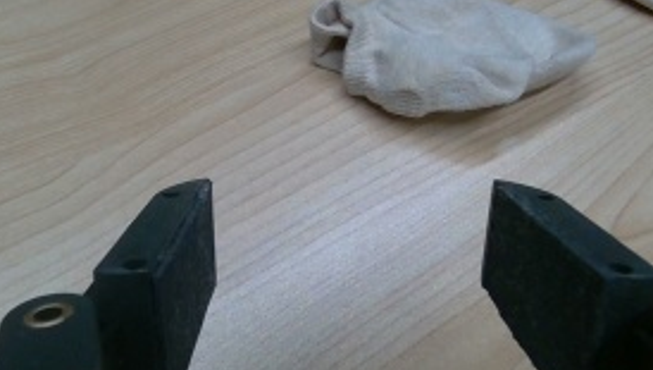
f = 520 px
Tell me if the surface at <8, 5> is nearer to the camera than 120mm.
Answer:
No
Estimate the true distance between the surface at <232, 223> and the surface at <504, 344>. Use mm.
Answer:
92
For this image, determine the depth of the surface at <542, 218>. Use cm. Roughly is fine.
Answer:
9
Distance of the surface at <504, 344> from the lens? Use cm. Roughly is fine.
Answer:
15
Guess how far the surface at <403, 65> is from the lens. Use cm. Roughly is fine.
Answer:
19
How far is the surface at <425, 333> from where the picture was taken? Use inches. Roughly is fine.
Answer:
6
